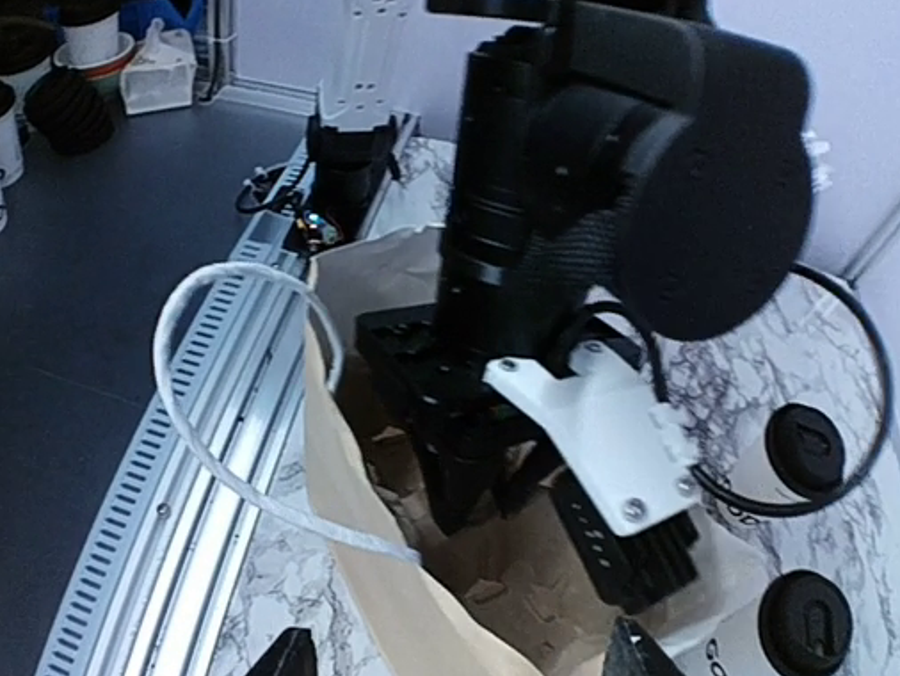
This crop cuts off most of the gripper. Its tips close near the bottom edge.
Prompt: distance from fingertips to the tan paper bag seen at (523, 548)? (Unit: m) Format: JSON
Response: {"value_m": 0.247}

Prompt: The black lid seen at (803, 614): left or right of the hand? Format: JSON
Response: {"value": "right"}

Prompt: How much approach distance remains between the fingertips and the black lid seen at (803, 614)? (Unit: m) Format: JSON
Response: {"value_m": 0.178}

